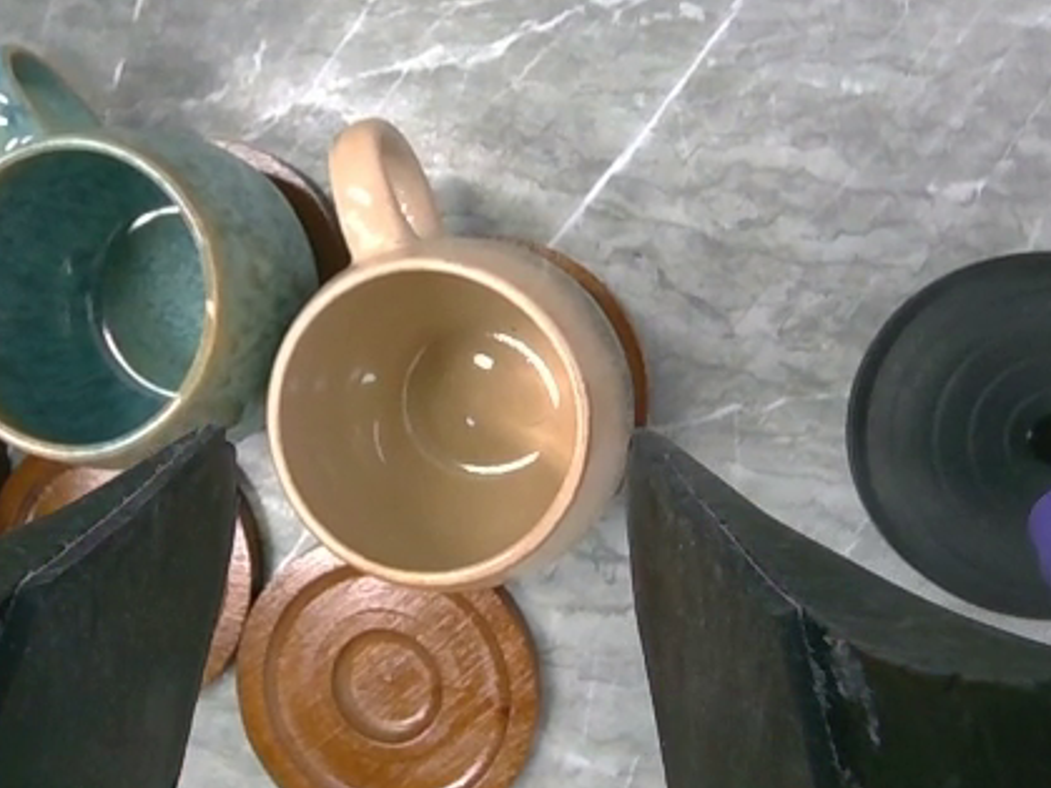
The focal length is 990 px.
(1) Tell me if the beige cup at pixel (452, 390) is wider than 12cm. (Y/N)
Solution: N
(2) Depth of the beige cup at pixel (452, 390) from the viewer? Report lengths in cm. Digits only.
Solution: 34.1
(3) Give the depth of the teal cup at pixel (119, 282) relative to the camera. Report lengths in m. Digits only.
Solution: 0.353
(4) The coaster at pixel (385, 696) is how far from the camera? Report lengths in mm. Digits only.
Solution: 350
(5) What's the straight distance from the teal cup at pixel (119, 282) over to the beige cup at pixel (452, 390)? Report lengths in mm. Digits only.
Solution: 126
